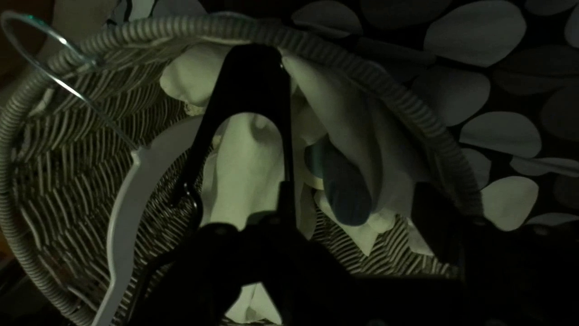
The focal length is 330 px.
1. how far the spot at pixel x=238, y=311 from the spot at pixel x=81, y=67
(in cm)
17.2
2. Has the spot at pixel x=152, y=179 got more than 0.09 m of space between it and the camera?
yep
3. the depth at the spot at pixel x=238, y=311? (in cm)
22.5
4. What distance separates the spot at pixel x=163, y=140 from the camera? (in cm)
19.9
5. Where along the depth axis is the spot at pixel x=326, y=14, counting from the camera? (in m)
0.361
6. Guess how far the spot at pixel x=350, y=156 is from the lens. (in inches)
7.9
